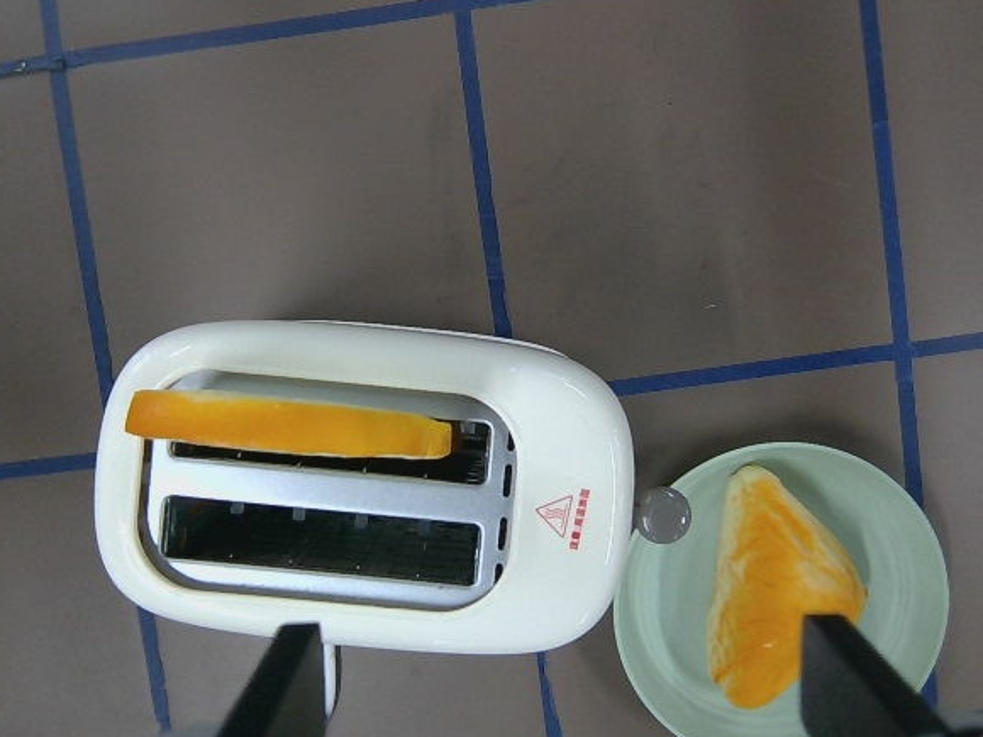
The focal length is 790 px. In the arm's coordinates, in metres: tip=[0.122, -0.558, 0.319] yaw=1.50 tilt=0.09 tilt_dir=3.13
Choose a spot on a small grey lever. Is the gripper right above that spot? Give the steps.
Small grey lever: pixel (660, 515)
Spot straight below the gripper: (532, 486)
Gap right in the picture ~ 0.054 m
Gap up in the picture ~ -0.017 m
Picture right, in the arm's axes = (cos(yaw), sin(yaw)) = (cos(1.50), sin(1.50)) = (0.071, 0.997)
Picture up, in the arm's axes = (-sin(yaw), cos(yaw)) = (-0.997, 0.071)
Move = gap right * picture right + gap up * picture up = 0.054 * (0.071, 0.997) + (-0.017) * (-0.997, 0.071) = (0.021, 0.053) m
Goal = tip + move = (0.122, -0.558) + (0.021, 0.053) = (0.143, -0.505) m
Length of the move = sqrt(0.021**2 + 0.053**2) = 0.057 m
Lined up (within 0.02 m)? 0.057 >= 0.02, so no
